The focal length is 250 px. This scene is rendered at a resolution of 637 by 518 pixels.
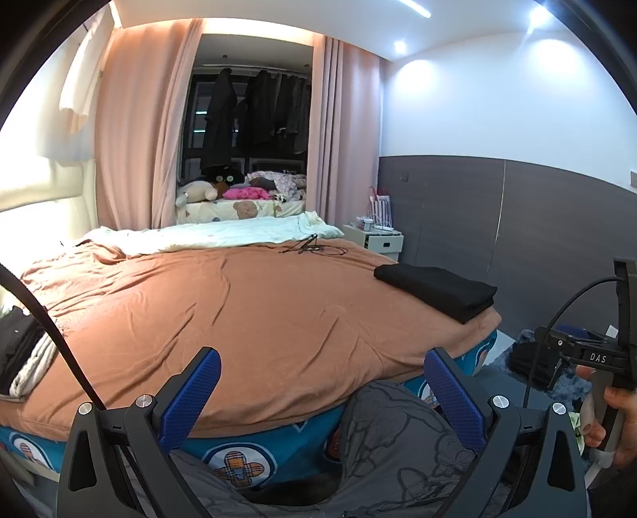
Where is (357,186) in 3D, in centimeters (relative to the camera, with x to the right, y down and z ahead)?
(34.8, -81.5, 214.3)

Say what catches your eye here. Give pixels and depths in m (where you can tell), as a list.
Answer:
- white quilt (223,235): 1.307 m
- black cable (315,247)
- folded black garment (436,291): 0.689 m

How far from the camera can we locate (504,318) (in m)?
1.320

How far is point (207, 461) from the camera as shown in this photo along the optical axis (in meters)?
0.344

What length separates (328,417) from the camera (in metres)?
0.447

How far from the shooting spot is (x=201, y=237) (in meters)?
1.264

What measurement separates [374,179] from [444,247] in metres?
0.956

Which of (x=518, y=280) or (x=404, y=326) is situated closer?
(x=404, y=326)

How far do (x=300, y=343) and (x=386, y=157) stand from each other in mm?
2196

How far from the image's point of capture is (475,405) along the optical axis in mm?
64

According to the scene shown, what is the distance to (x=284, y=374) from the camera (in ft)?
1.418

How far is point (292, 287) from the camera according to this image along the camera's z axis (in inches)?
31.39

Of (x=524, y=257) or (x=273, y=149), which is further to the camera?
(x=273, y=149)

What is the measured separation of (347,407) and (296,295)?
386 mm

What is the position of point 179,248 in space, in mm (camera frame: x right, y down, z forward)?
(-742, -142, 1145)

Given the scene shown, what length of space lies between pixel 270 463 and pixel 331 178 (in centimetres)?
202.9

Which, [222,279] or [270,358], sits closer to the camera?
[270,358]

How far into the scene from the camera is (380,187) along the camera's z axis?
2297mm
